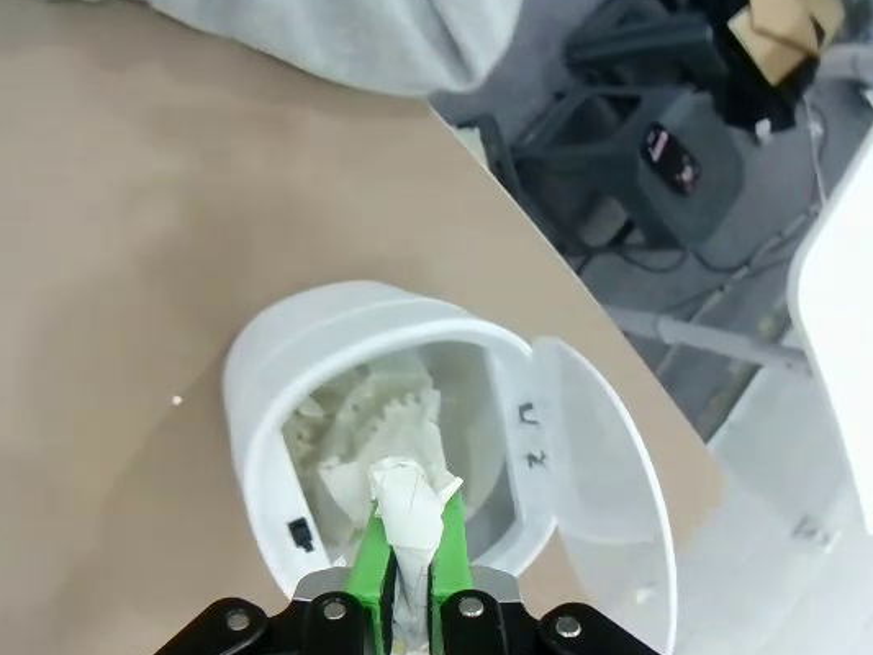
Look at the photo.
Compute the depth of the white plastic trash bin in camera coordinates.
approximately 0.250 m
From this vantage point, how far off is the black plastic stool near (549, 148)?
approximately 1.164 m
